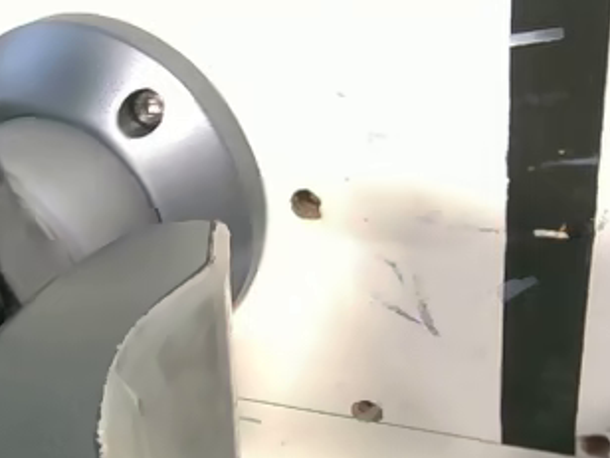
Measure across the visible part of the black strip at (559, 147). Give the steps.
True size ≈ 2.0 cm
Endpoints: (508, 144), (601, 151)
Size in the image = √((601 - 508)² + (151 - 144)²) = 93 px
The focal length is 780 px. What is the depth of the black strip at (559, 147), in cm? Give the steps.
Depth = focal length · true size / size in the image = 780 · 2.0 / 93 = 16.8 cm
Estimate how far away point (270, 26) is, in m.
0.193
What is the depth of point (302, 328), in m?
0.237
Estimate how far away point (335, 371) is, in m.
0.240
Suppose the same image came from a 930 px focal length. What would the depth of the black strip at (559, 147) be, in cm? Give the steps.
Depth = focal length · true size / size in the image = 930 · 2.0 / 93 = 20.0 cm
